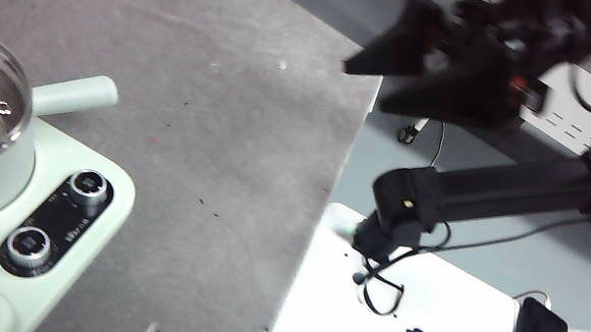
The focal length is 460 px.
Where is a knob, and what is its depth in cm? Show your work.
Location: (29, 243)
Opposite edges: (28, 227), (28, 268)
Size in the image = 268 - 227 = 41 px
Actual size: about 3.8 cm
Depth = focal length * actual size / size in the image = 460 * 3.8 / 41 = 42.6 cm
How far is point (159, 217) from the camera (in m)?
0.561
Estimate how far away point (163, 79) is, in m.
0.673
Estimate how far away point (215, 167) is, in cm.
63.1
